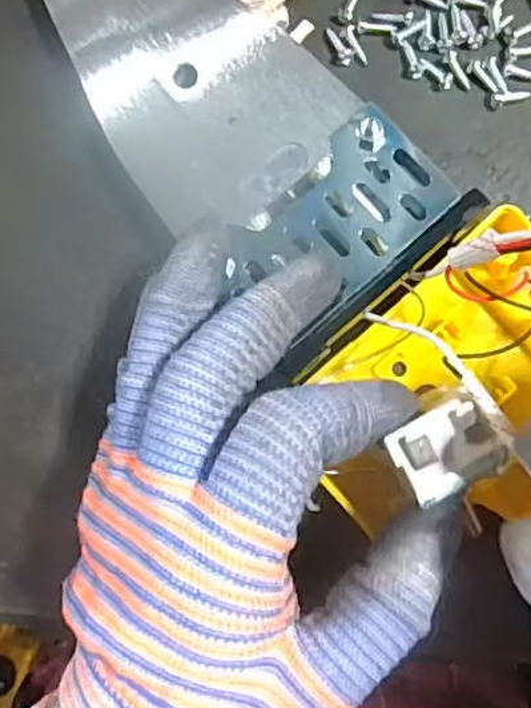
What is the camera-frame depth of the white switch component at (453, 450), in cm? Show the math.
Edge pixels: (401, 476), (491, 422)
Real span across the line of sight ≈ 2.7 cm
Span in pixels = √((491 − 401)² + (476 − 422)²) = 105 px
Focal length ≈ 750 px
Distance from the camera = focal length × real span ÷ span in pixels = 750 × 2.7 ÷ 105 = 19.3 cm
